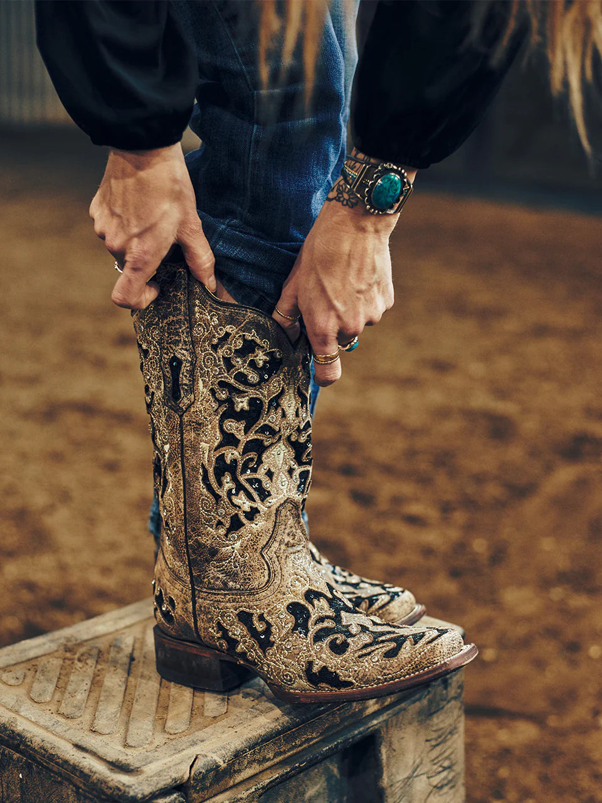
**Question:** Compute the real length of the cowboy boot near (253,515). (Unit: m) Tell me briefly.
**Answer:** Maybe 0.39 m.

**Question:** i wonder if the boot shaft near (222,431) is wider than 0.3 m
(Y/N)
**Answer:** N

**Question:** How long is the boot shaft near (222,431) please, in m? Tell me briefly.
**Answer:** Somewhere around 0.28 m.

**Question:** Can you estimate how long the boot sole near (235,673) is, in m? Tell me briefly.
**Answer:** I'd guess 0.28 m.

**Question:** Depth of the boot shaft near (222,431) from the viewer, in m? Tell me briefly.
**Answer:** That's 1.18 m.

